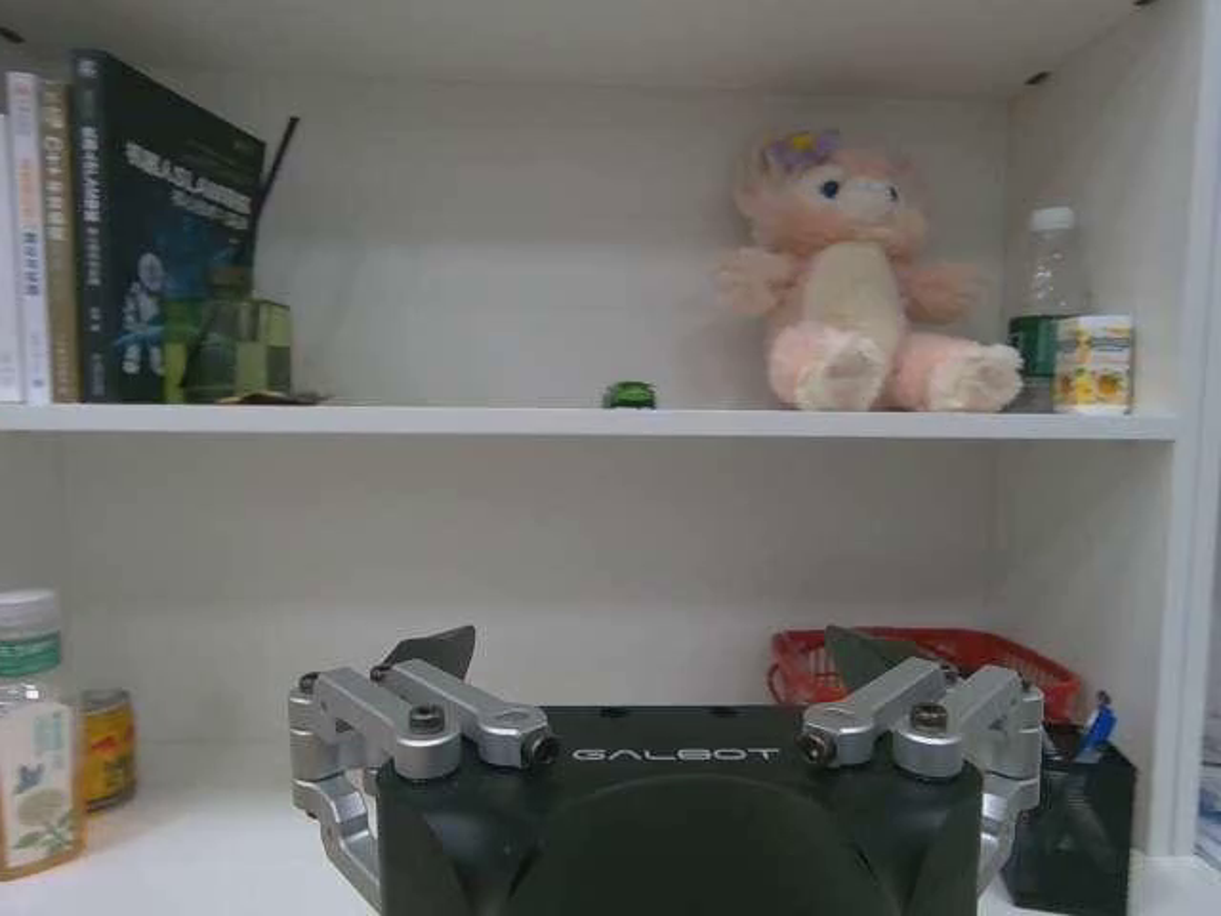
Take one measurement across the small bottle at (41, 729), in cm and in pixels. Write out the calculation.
Real span ≈ 20.5 cm
Edge pixels: (41, 590), (41, 869)
Span in the image = 869 - 590 = 279 px
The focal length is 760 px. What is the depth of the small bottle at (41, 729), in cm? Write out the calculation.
Distance = focal length * real span / span in the image = 760 * 20.5 / 279 = 55.8 cm
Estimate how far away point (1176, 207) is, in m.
0.56
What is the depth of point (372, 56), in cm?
68.7
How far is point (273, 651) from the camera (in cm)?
76.8
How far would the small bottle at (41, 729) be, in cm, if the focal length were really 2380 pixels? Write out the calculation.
Distance = focal length * real span / span in the image = 2380 * 20.5 / 279 = 174.9 cm
